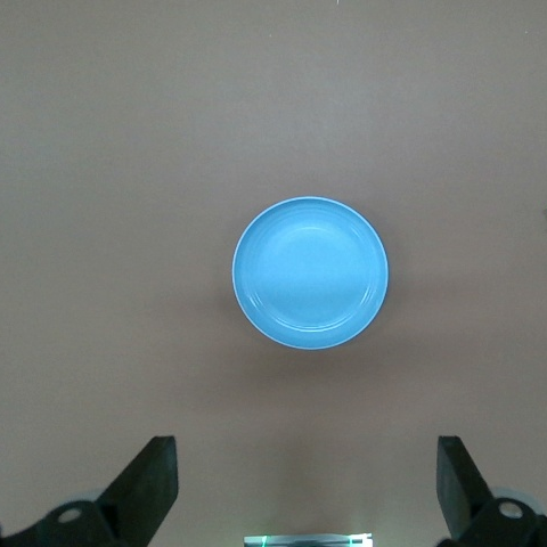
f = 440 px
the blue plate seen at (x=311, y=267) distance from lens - 22.8 inches.
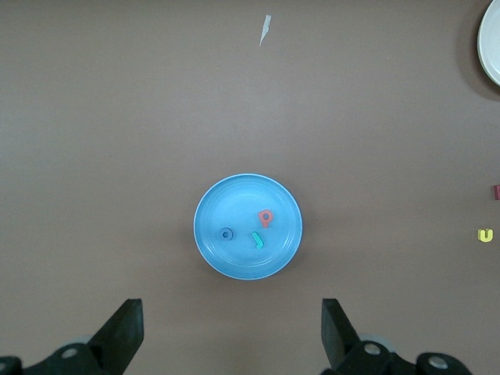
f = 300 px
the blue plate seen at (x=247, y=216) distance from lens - 22.3 inches.
